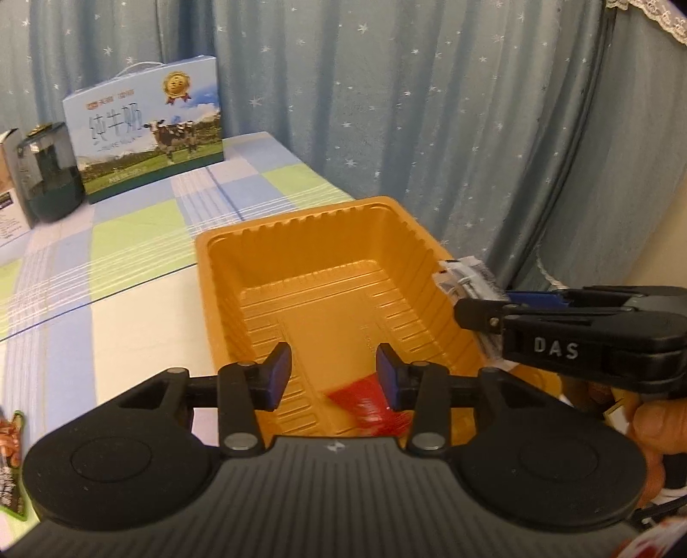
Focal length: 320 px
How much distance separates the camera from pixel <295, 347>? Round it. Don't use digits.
Twenty-eight centimetres
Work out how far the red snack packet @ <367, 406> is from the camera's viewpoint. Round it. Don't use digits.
Twenty-four centimetres
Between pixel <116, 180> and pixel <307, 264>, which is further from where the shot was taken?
Pixel <116, 180>
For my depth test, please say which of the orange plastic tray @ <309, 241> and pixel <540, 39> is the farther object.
Pixel <540, 39>
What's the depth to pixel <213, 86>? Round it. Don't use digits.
Forty-six centimetres
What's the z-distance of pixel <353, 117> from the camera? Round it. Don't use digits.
Seventy-six centimetres
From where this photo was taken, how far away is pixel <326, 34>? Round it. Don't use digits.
Sixty centimetres
